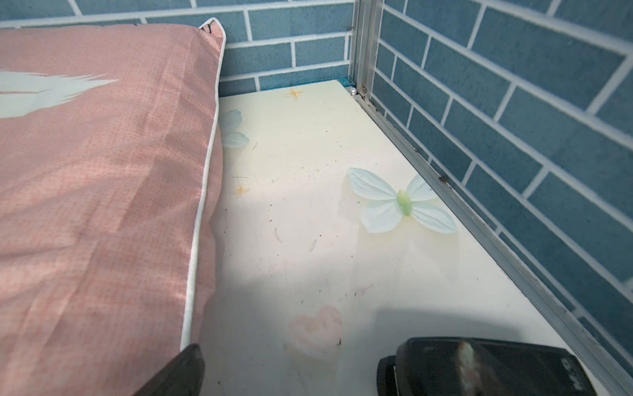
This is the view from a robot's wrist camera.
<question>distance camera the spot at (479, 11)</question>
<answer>About 24.6 cm</answer>
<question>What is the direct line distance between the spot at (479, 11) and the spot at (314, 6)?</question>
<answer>About 23.1 cm</answer>
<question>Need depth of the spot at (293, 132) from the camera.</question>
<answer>About 32.1 cm</answer>
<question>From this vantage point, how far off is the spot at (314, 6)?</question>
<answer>About 38.0 cm</answer>
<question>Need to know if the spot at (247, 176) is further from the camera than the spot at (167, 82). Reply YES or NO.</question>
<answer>YES</answer>
